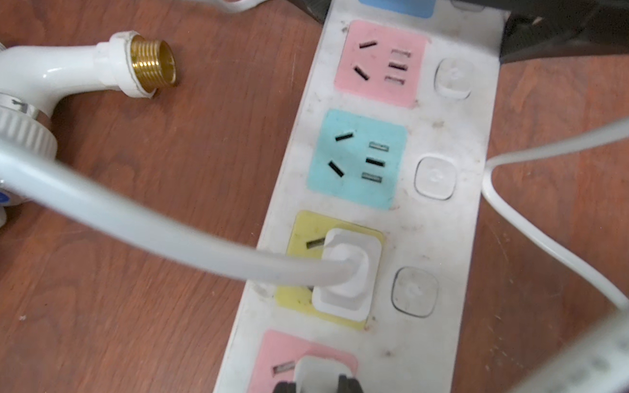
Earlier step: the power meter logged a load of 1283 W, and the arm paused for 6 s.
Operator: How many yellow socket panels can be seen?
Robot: One
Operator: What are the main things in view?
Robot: Power strip, plugs, cables, tap, wooden surface
Operator: How far is the power strip located at (437, 243) located from the point at (86, 152)? [centimeters] Reply in plain English.
Robot: Just about 16.8 cm.
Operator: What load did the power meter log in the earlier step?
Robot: The power meter logged a load of 1283 W.
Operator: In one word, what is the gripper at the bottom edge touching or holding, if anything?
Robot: Plug
Operator: Would you say the white plug located at (317, 371) or the white tap located at (37, 72) is farther from the camera? Reply in plain English.
Robot: The white tap is farther.
